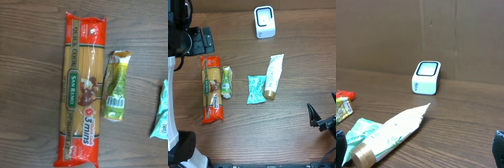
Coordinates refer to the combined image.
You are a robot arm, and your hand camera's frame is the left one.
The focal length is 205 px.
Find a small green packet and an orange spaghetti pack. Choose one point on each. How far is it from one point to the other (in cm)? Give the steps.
Small green packet: pixel (115, 85), depth ≈ 38.8 cm
Orange spaghetti pack: pixel (82, 97), depth ≈ 40.2 cm
Offset across the image ≈ 6.8 cm
Depth offset = 40.2 − 38.8 = 1.4 cm
Distance = √(offset across the image² + depth offset²) = √(6.8² + 1.4²) = 6.9 cm
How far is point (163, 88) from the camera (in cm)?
42.6
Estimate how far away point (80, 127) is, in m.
0.398
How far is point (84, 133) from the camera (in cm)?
39.7
